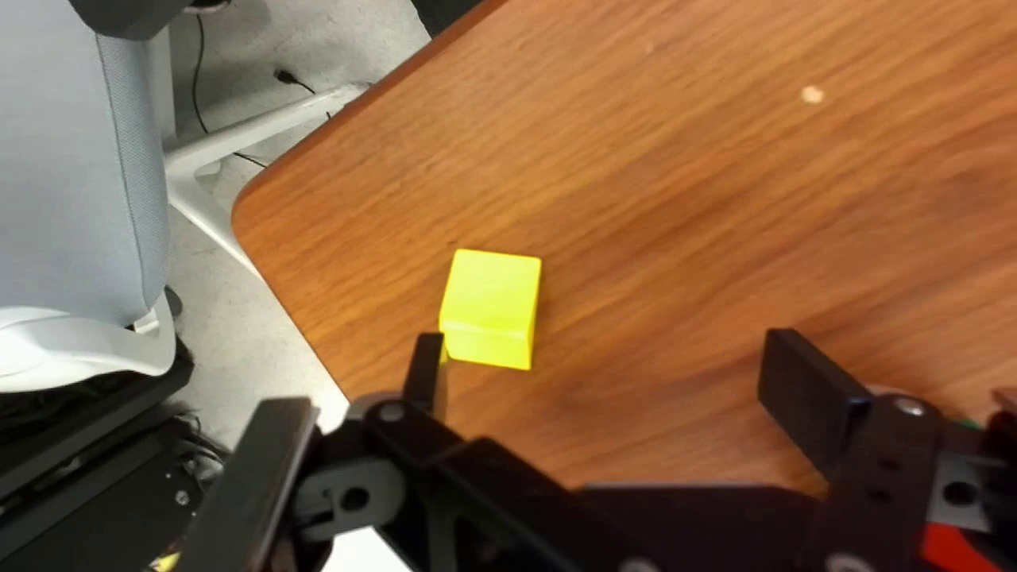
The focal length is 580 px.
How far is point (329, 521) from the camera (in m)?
0.112
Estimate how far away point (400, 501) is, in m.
0.115
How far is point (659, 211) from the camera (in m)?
0.183
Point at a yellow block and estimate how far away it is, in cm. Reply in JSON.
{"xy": [492, 310], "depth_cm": 18.4}
